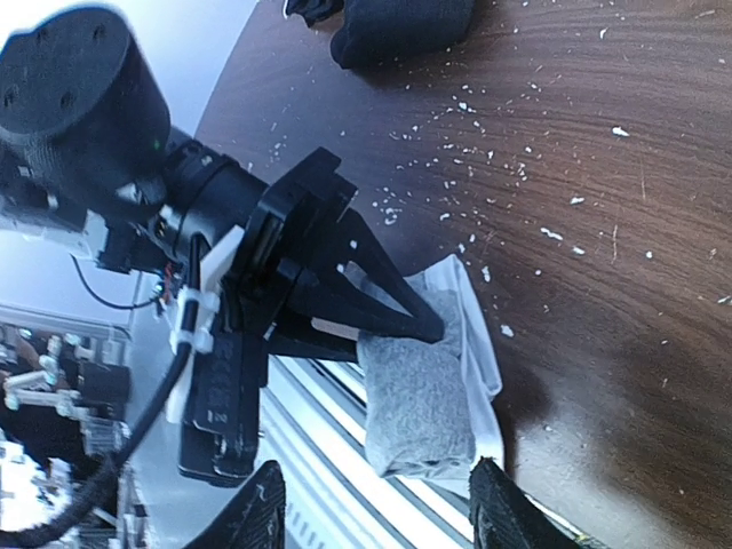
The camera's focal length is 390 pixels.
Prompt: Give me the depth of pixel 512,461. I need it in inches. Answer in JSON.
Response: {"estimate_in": 6.6}

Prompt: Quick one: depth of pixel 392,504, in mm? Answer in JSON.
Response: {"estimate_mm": 209}

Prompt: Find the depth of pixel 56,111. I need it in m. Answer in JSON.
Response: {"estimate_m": 0.088}

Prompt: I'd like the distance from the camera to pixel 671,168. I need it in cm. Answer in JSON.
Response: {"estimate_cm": 13.7}

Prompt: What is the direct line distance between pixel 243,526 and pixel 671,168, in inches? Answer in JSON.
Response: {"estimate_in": 8.0}

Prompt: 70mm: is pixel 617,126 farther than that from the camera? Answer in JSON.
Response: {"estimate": true}

